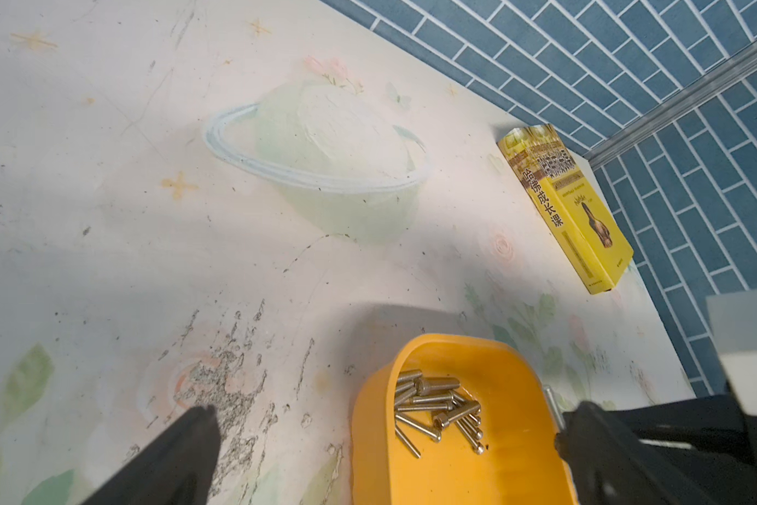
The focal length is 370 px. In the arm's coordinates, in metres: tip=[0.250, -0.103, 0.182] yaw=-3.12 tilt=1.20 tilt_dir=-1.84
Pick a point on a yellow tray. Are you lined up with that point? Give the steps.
Yellow tray: pixel (520, 472)
Going straight down, the gripper lands at: (208, 457)
Offset right in the image ≈ 0.237 m
Offset up in the image ≈ -0.005 m
Image right, in the arm's axes = (cos(yaw), sin(yaw)) = (cos(-3.12), sin(-3.12)) = (-1.000, -0.022)
Image up, in the arm's axes = (-sin(yaw), cos(yaw)) = (0.022, -1.000)
Move = offset right × image right + offset up × image up = 0.237 × (-1.000, -0.022) + (-0.005) × (0.022, -1.000) = (-0.237, 0.000) m
Goal = tip + move = (0.250, -0.103) + (-0.237, 0.000) = (0.013, -0.103) m
Distance to move = √((-0.237)² + 0.000²) = 0.237 m
Lined up (within 0.02 m)? 0.237 ≥ 0.02, so no
